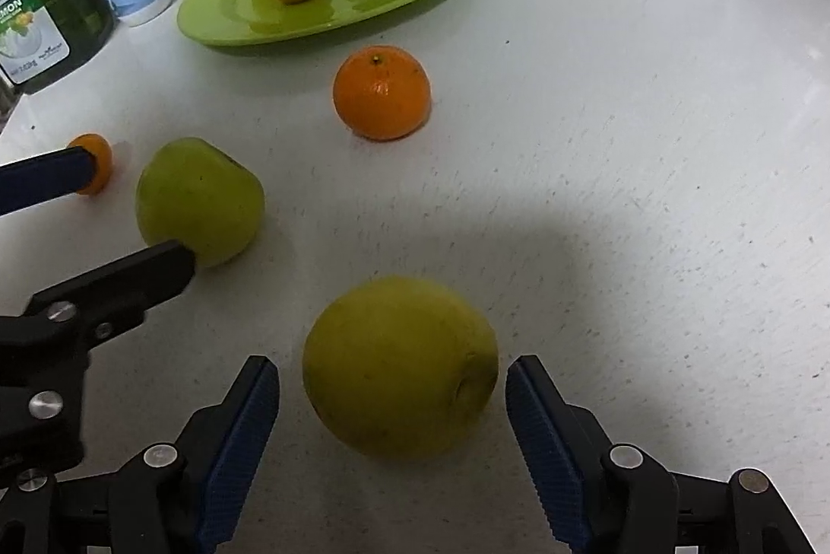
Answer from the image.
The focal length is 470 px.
Prompt: Is the breadth of the yellow apple smaller than 0.02 metres? Yes or no?
Response: No

Prompt: How far back from the lens is the yellow apple, in m?
Response: Approx. 0.104 metres

Prompt: Estimate depth: the white table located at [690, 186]. Measure in m.
Response: Approx. 0.169 metres

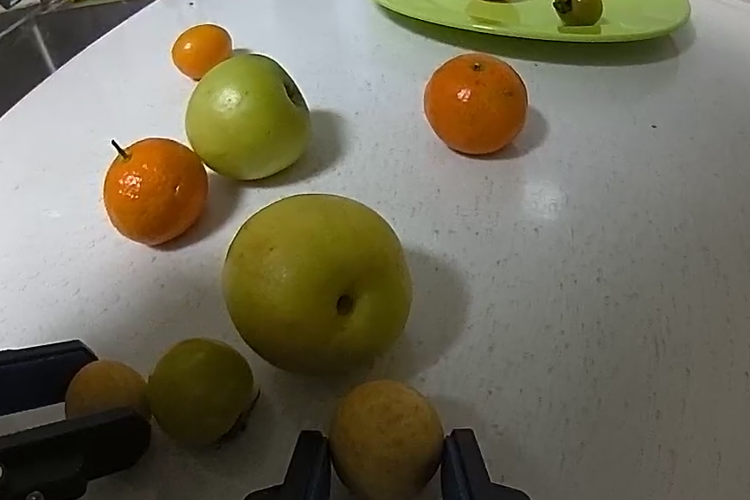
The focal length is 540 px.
Prompt: Is the breadth of the tan fruit smaller than 0.06 metres? Yes or no?
Response: Yes

Prompt: How far back from the lens is the tan fruit, in m?
Response: Approx. 0.112 metres

